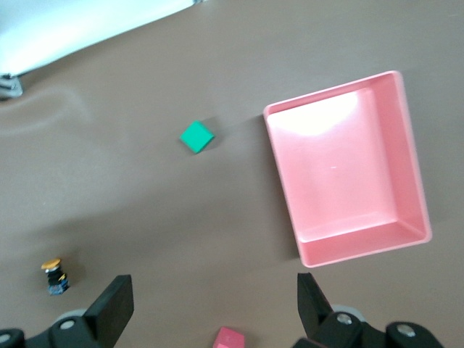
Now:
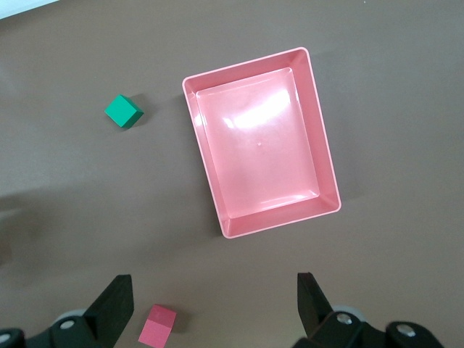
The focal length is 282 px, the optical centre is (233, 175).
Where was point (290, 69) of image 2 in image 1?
[370, 89]
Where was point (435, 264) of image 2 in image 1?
out of view
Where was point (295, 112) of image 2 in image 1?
[372, 133]
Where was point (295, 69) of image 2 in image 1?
[378, 91]
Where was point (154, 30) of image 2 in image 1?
[227, 53]
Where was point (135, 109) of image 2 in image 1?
[211, 135]
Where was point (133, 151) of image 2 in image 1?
[205, 174]
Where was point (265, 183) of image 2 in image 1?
[340, 207]
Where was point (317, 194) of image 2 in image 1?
[395, 219]
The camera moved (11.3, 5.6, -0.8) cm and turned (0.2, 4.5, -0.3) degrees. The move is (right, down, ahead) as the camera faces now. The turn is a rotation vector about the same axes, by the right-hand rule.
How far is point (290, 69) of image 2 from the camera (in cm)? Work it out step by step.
Same point in image 1: (370, 89)
Lens distortion: small
Without the rotation = (370, 89) rotated by (-0.2, -4.5, 0.3) degrees = (344, 94)
Disparity in x = 344 - 290 = 54 px
Pixels from centre = 344 - 233 = 111 px
Depth = (focal length × move right - pixels from centre × move ahead) / disparity = (282 × 11.3 - 111 × (-0.8)) / 54 = (3186.6 - (-88.8)) / 54 = 3275.4 / 54 = 60.7 cm
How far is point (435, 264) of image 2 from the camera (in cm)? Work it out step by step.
Same point in image 1: out of view, so can't triangulate
Depth ≈ 67.1 cm
